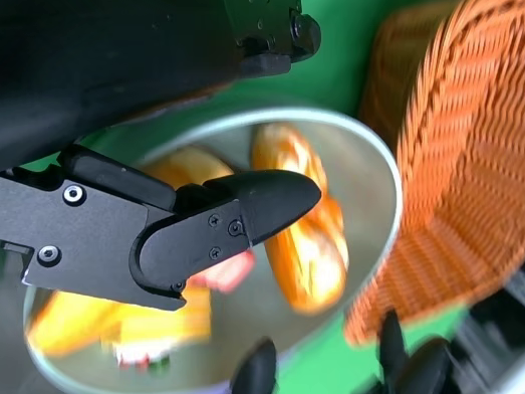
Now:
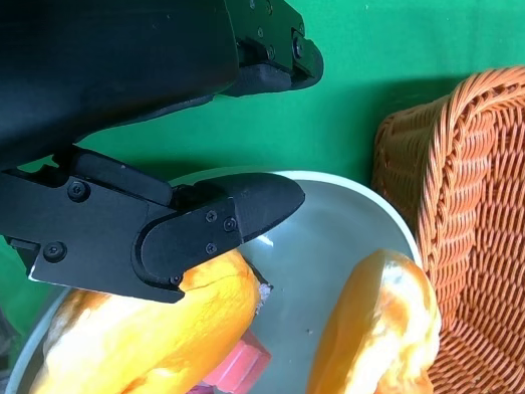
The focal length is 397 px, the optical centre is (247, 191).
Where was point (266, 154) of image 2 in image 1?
hidden
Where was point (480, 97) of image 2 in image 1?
[484, 15]
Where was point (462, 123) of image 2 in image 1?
[457, 43]
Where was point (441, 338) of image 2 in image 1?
[414, 230]
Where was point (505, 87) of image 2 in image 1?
[516, 2]
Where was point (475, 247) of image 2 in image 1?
[464, 152]
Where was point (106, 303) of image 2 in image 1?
hidden
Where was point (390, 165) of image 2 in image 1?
[385, 72]
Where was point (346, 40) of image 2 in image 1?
out of view
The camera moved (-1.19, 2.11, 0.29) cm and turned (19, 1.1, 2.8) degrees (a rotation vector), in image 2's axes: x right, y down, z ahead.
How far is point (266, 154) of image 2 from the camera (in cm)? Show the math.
Match in image 1: hidden, so can't triangulate
Estimated depth ≈ 22.7 cm
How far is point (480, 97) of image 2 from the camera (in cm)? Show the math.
Match in image 1: (484, 15)
Lens distortion: small
With the camera's turn undone = (484, 15) rotated by (-19, -1.1, -2.8) degrees = (449, 148)
Shift in y = 148 - 97 = 51 px
Pixels from centre = 148 - 191 = -43 px
Depth = (focal length * move down - pixels from centre * move ahead) / shift = (397 * 2.11 - (-43) * 0.29) / 51 = (837.67 - (-12.47)) / 51 = 850.14 / 51 = 16.7 cm
